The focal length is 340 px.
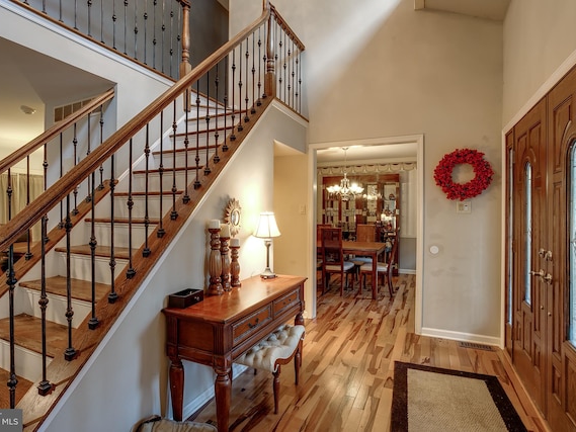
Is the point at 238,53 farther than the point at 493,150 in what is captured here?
Yes

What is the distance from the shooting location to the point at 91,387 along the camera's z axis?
5.08 ft

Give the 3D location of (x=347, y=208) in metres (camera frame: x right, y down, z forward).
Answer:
(1.37, -0.16, 7.99)

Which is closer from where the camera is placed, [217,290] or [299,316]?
[217,290]

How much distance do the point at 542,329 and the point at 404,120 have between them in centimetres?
240

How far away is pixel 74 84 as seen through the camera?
9.72ft

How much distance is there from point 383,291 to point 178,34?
4996 millimetres

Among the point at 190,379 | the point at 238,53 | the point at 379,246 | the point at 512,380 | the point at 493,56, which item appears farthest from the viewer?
the point at 379,246

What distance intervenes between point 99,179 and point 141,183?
475 millimetres

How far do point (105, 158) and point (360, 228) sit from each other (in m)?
6.16

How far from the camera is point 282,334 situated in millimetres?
2592

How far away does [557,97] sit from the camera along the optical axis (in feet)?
6.54

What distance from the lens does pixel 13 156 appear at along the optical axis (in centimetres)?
214

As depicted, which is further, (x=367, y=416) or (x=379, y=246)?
(x=379, y=246)

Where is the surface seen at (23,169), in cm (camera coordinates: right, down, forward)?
(-529, -93, 667)

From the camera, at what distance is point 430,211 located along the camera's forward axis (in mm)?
3752

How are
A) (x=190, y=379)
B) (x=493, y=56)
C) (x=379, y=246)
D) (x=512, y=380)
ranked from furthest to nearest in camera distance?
(x=379, y=246) > (x=493, y=56) > (x=512, y=380) > (x=190, y=379)

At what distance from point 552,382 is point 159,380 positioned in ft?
7.53

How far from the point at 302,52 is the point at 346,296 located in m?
3.63

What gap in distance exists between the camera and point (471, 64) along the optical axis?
3.57m

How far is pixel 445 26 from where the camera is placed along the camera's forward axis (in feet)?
12.0

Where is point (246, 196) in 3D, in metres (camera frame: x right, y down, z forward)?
(-0.35, -0.16, 2.86)

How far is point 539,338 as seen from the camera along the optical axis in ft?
7.60
